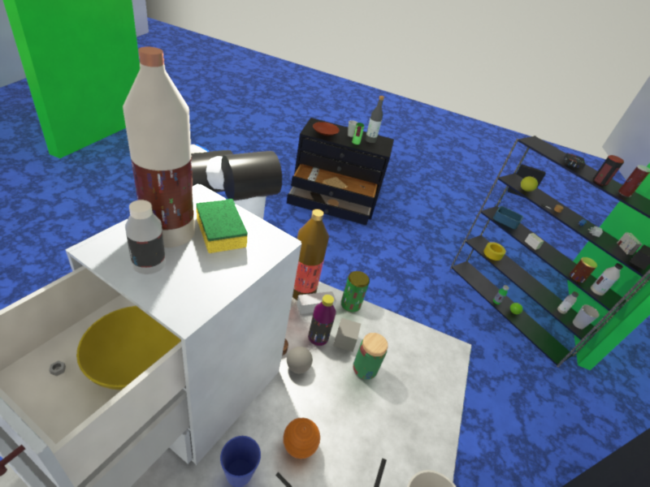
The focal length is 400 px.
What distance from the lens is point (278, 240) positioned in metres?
0.764

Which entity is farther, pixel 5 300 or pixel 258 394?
pixel 5 300

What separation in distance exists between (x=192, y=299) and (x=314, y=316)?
49.9cm

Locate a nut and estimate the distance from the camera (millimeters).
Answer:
(55, 366), 652 millimeters

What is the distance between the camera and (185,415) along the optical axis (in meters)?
0.726

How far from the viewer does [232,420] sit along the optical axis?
0.922 m

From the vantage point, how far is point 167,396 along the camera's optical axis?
25.05 inches

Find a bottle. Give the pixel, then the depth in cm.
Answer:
[310,255], 112.2 cm

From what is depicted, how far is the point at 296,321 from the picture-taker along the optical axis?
118.8 centimetres

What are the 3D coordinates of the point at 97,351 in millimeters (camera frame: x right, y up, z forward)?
(-376, -179, 667)

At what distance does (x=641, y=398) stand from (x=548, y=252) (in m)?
0.895

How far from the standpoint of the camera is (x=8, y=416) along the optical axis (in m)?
0.467

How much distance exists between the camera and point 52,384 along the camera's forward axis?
63.4 centimetres

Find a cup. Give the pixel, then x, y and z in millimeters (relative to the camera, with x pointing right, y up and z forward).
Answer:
[240,459], at (-184, -468, 875)

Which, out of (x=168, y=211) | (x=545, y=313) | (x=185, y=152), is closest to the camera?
(x=185, y=152)

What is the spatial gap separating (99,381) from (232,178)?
1.540 feet

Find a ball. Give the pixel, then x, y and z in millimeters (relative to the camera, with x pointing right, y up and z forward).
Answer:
[299,359], at (-64, -294, 1019)

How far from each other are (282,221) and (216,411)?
1.979 m

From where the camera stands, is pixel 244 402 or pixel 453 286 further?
pixel 453 286

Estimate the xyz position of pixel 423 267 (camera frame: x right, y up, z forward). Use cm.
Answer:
(63.9, -15.5, 261.8)

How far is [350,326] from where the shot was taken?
1.131 metres
